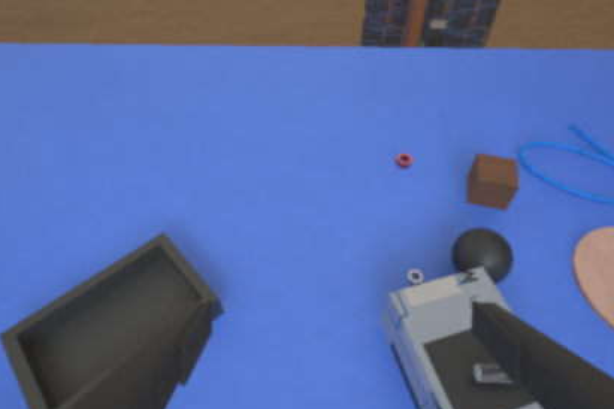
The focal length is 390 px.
Operator: Estimate the gripper-frame move that brings the fingertips to the tray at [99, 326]. Use mm. Answer in JSON. Count right and down and forward as positive.
Robot: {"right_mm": -146, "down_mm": 68, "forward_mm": 134}
Operator: Would the jaws have to travel up or down in the wrist-cam image to be aimed directly at the box at [448, 378]? Answer in JSON.
Robot: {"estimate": "down"}
Operator: How far must you still advance to be level with the nut at [404, 158] in mm? Answer in JSON.
Robot: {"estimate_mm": 250}
Operator: What's the distance between the gripper's fingertips and the ball in mm? Answer in JSON.
Robot: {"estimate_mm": 171}
